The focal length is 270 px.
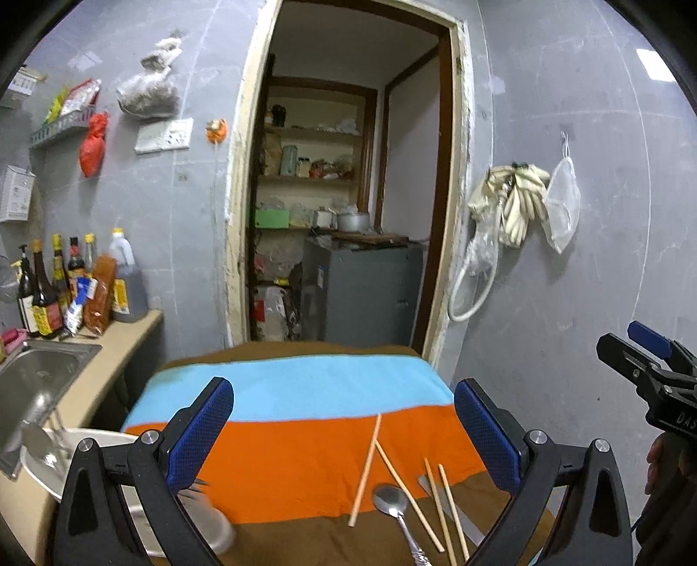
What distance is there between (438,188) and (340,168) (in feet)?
4.064

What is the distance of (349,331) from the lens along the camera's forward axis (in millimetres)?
1278

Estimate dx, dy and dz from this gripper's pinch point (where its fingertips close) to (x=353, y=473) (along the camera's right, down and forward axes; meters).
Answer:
(0.011, 0.168, 0.146)

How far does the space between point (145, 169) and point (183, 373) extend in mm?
571

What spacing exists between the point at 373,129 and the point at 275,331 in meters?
1.646

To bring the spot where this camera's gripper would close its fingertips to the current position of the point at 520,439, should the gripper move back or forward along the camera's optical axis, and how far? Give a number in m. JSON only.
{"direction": "back", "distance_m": 0.067}

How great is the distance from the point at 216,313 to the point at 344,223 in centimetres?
94.8

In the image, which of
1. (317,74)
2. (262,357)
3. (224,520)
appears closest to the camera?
(224,520)

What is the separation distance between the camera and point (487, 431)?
0.252ft

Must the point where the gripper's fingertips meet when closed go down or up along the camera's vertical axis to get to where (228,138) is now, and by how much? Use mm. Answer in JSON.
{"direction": "up", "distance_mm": 475}

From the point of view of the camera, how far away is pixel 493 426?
74 millimetres

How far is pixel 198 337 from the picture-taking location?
0.725 m

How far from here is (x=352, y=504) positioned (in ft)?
0.766

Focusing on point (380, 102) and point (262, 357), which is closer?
point (262, 357)

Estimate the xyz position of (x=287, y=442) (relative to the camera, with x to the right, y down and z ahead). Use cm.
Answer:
(-7.3, 17.9, 30.8)

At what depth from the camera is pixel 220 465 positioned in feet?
0.828

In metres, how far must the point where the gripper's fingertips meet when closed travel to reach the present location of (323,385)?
0.315

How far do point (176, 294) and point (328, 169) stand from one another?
5.272ft

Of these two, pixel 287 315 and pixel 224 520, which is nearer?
pixel 224 520

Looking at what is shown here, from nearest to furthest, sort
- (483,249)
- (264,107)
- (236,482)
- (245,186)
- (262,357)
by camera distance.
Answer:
(236,482), (262,357), (245,186), (483,249), (264,107)

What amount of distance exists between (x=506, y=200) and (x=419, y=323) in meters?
0.598

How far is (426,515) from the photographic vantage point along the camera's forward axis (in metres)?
0.215

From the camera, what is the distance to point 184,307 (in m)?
0.682

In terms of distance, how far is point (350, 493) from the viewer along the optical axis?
0.248m

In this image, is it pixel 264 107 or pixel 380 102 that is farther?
pixel 380 102

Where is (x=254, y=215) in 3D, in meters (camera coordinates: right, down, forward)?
(-0.572, -0.561, 1.572)

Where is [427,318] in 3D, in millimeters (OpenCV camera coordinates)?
(324, 57, 1013)
